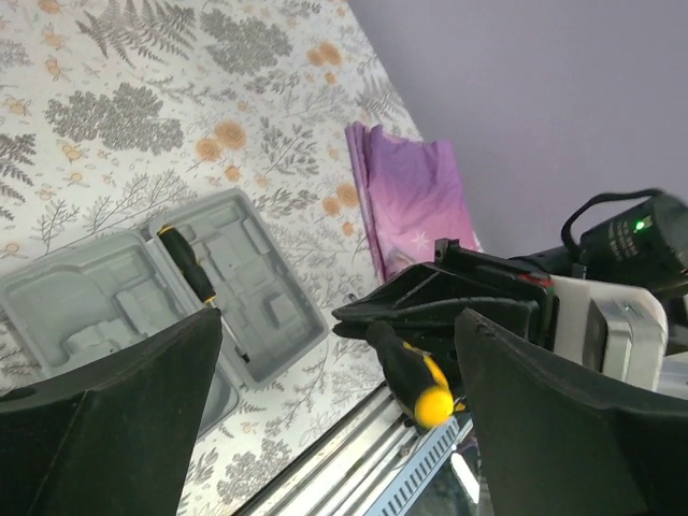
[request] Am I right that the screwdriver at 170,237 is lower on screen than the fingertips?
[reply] nope
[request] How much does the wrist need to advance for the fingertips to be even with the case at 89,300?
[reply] 5.2 in
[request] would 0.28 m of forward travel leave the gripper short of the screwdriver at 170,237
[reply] nope
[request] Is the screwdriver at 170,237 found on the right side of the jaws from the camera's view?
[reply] nope
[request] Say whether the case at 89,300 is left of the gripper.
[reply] yep
